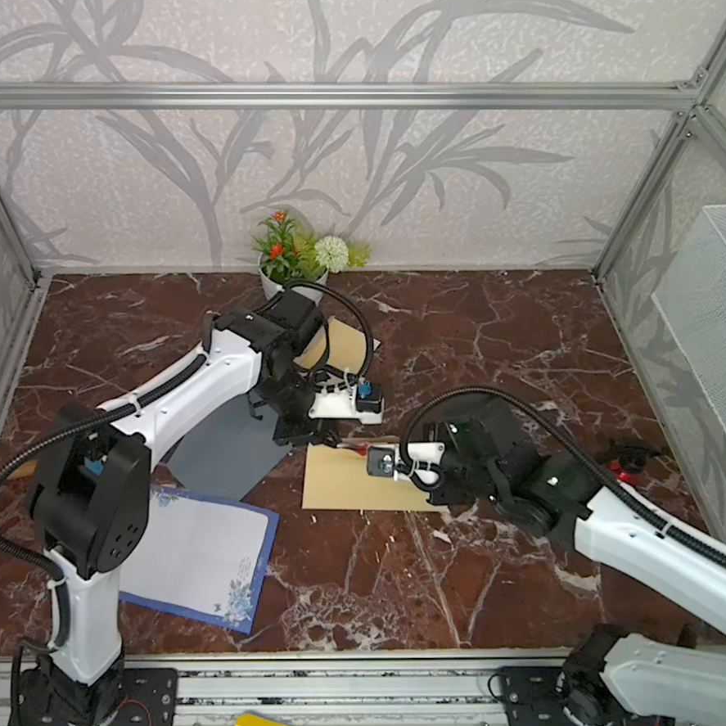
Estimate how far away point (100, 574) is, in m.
0.508
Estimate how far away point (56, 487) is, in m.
0.514
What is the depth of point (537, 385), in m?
1.057
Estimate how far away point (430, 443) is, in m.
0.725
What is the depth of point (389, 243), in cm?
122.8
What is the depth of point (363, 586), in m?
0.847
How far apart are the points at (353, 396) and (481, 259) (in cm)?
66.1
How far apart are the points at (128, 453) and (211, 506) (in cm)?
45.3
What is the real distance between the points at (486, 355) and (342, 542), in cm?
44.0
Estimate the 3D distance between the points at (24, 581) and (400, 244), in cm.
88.2
